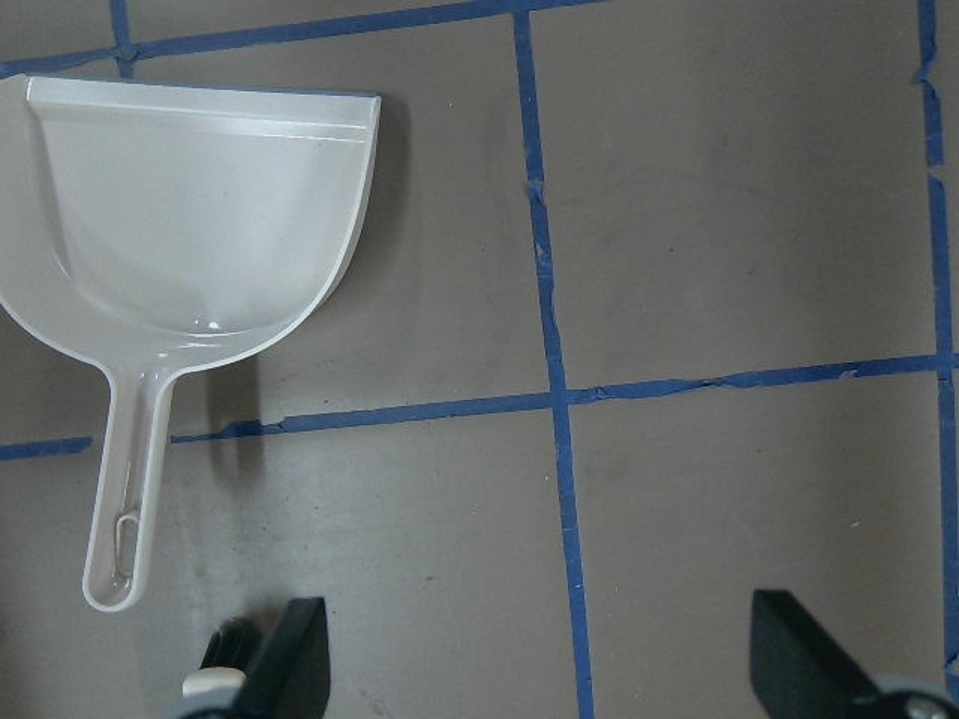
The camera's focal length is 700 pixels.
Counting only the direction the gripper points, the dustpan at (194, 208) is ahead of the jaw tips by 28.4 cm.
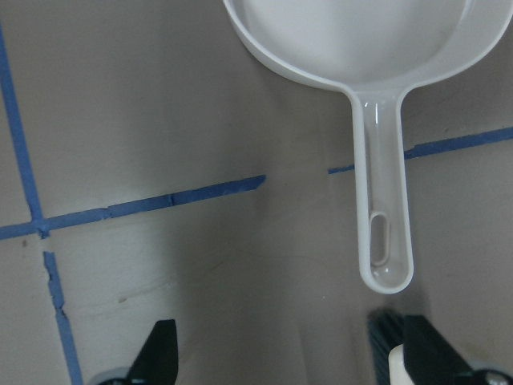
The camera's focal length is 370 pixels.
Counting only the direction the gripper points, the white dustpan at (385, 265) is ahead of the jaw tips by 7.1 cm.
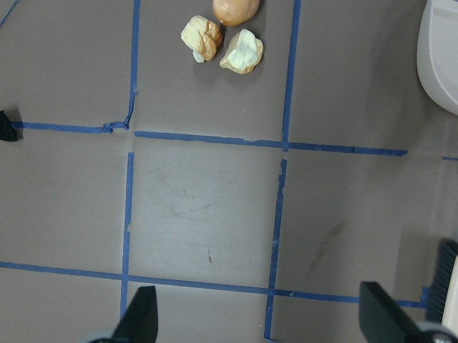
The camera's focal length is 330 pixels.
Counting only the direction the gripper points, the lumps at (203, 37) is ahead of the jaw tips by 32.6 cm.
